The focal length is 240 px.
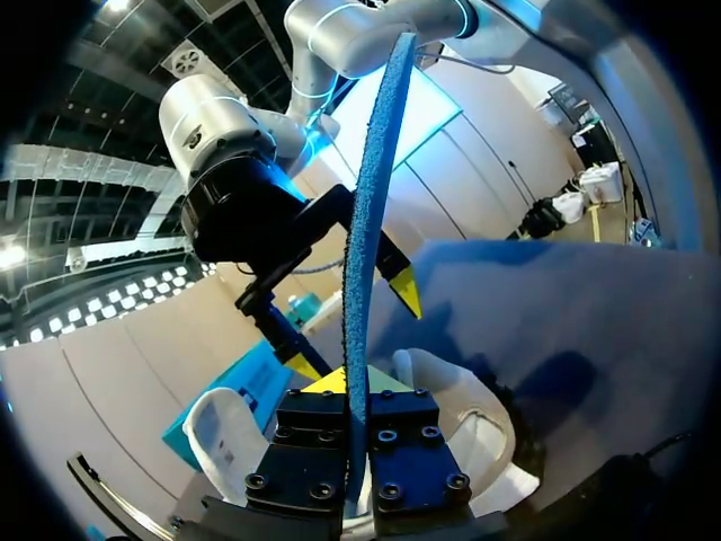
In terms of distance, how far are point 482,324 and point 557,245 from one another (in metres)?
0.168

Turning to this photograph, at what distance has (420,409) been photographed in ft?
0.223

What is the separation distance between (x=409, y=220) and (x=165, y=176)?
4755 millimetres

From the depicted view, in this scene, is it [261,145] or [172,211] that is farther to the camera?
[172,211]

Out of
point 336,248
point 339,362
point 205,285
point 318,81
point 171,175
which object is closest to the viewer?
point 318,81

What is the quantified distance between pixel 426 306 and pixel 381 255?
0.319m

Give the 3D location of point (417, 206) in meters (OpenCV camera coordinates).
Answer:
(0.516, -0.610, 1.997)

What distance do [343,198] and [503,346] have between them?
212mm

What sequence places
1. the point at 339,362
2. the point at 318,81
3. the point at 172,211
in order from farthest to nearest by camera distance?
the point at 172,211, the point at 339,362, the point at 318,81

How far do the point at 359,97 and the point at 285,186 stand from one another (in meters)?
1.677

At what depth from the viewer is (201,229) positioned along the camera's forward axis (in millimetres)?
104

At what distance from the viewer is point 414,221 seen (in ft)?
6.691

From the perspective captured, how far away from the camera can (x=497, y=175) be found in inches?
72.46

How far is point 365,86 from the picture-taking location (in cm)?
126.4

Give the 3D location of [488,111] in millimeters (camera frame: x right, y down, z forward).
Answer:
(1273, -1621, 1663)

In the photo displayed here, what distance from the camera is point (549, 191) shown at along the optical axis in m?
1.741

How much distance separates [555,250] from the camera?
249 millimetres

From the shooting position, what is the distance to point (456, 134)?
1.819 meters

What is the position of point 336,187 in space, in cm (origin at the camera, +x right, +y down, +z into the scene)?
(-1.6, -6.2, 16.0)

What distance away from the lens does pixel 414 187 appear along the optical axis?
1949mm

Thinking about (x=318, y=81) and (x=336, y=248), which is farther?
(x=336, y=248)

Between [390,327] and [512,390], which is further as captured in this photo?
[390,327]

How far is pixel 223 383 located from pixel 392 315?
41.4 centimetres
